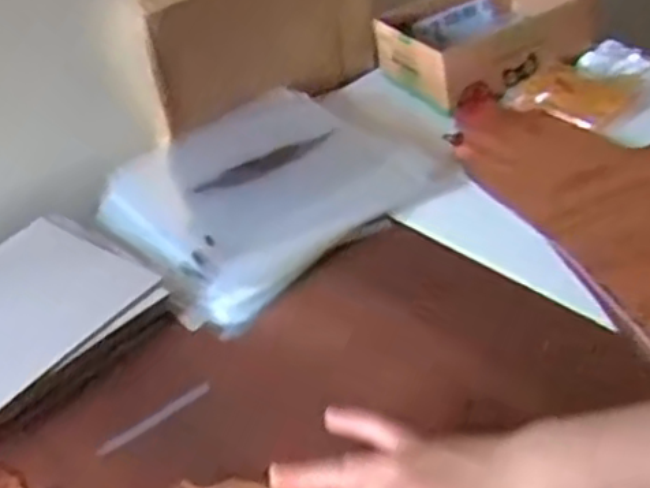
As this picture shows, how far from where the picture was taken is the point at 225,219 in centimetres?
70.6

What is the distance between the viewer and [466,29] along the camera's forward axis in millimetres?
923

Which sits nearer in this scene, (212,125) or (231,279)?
(231,279)

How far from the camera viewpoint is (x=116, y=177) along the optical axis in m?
0.770

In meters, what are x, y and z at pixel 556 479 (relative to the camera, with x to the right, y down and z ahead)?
(0.118, 0.119, 0.436)

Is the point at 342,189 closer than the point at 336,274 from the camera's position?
No

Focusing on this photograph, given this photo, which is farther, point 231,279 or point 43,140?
point 43,140

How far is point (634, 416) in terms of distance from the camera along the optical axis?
44.1cm

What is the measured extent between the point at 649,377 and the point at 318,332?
9.20 inches

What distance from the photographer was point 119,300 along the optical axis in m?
0.652

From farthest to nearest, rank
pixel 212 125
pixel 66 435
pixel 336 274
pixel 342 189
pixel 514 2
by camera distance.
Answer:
pixel 514 2 → pixel 212 125 → pixel 342 189 → pixel 336 274 → pixel 66 435

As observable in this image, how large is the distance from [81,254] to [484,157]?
0.370m

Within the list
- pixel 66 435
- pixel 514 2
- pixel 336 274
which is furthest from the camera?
pixel 514 2

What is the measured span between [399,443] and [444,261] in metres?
0.205

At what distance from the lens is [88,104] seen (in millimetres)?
767

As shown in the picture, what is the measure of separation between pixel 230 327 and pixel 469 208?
22.0 cm

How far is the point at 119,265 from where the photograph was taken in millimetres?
683

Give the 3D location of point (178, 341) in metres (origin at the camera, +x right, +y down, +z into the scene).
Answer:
(-0.109, 0.071, 0.638)

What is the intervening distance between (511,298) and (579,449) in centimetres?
20.8

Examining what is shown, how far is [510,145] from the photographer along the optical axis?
78.8cm

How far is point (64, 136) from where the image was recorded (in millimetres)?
777

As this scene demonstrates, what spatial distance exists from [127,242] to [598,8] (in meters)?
0.608

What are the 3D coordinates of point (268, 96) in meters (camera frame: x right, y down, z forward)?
(-0.058, -0.151, 0.853)
